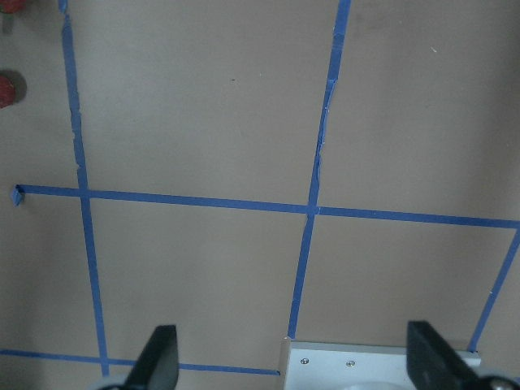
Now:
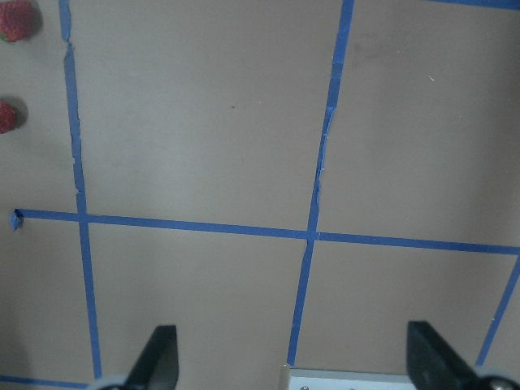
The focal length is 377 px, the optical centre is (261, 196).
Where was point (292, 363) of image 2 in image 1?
[292, 336]
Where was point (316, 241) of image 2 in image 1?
[316, 216]
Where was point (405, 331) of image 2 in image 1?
[403, 305]
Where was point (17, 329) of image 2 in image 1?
[22, 304]
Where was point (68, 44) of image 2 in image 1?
[66, 15]
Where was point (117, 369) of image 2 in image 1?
[122, 342]
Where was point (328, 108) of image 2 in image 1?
[329, 81]
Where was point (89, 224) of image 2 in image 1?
[91, 199]
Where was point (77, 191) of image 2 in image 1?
[78, 166]
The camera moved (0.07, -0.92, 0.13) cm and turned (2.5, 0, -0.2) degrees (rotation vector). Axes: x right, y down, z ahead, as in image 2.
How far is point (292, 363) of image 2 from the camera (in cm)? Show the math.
Same point in image 1: (292, 336)
Lens distortion: small
With the camera's turn undone = (292, 336) rotated by (-2.5, 0, 0.2) degrees = (292, 355)
Shift in y = 355 - 363 = -8 px, too small to triangulate
Depth ~ 47.3 cm
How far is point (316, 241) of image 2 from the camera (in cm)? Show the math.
Same point in image 1: (316, 216)
Lens distortion: small
With the camera's turn undone = (316, 216) rotated by (-2.5, 0, 0.2) degrees = (316, 233)
Shift in y = 233 - 241 = -8 px, too small to triangulate
Depth ~ 40.8 cm
